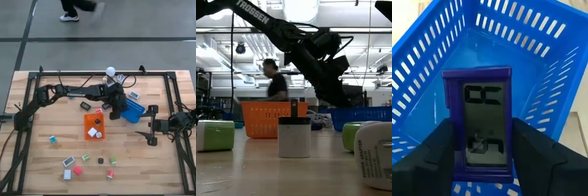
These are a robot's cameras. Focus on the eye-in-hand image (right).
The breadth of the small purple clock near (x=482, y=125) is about 3 centimeters.
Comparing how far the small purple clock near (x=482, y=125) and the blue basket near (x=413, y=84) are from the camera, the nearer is the small purple clock.
